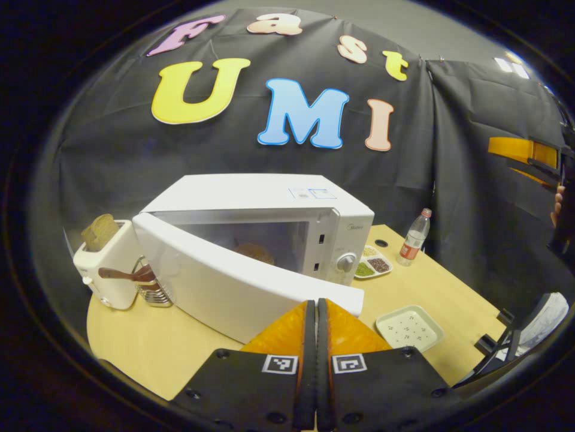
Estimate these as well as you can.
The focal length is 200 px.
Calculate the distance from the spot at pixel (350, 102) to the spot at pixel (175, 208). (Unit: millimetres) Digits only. 780
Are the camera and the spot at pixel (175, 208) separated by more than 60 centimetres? No
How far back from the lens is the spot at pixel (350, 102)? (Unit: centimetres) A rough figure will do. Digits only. 65
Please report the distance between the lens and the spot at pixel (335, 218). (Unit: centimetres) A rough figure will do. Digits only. 33
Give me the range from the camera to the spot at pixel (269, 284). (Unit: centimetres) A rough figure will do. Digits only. 16
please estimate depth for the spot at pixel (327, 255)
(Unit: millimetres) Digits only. 371
